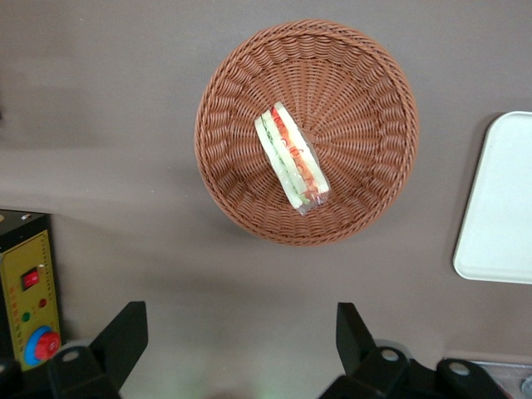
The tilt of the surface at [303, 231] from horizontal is 55 deg.
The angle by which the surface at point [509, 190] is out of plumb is 90 deg.
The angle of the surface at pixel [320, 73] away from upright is 84 deg.
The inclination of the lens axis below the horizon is 74 deg.
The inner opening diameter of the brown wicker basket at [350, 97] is 10.8 inches.
